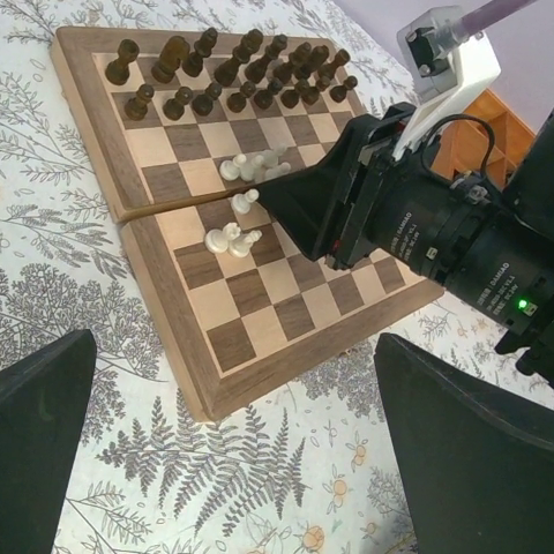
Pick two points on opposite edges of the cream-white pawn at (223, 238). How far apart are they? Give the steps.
Actual size ~ 2.6 cm
Edge pixels: (205, 245), (240, 232)
Size in pixels = sqrt((240 - 205)**2 + (245 - 232)**2) = 37 px
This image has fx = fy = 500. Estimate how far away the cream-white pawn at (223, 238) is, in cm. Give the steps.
Distance from the camera = focal length * actual size / size in pixels = 500 * 2.6 / 37 = 35.1 cm
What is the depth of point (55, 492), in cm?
11.8
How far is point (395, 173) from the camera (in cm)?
29.0
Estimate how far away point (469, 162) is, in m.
0.608
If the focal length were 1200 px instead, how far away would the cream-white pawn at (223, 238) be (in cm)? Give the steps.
Distance from the camera = focal length * actual size / size in pixels = 1200 * 2.6 / 37 = 84.3 cm
